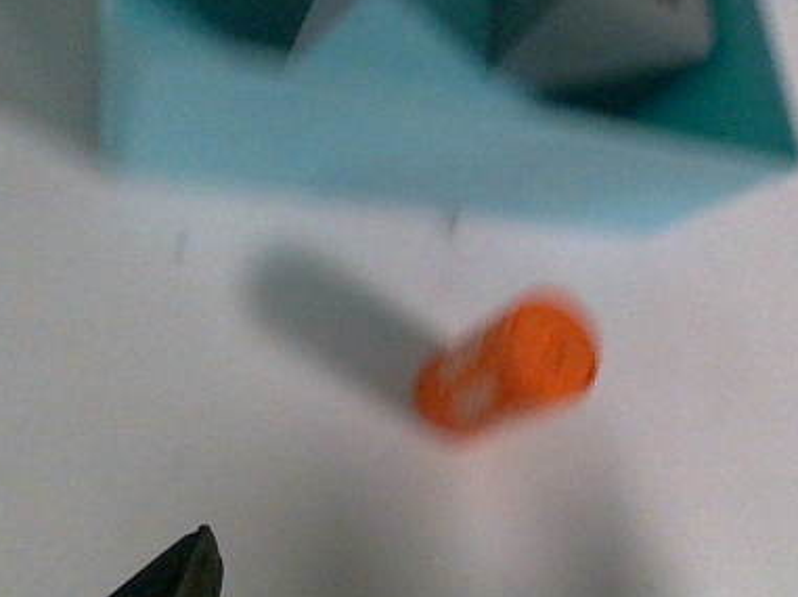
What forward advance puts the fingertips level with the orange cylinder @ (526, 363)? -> 7.3 in or so.
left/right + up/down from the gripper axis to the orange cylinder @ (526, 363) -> You'd move 0.5 in to the right and 3.2 in down.
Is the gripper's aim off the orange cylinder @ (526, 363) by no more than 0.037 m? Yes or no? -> no
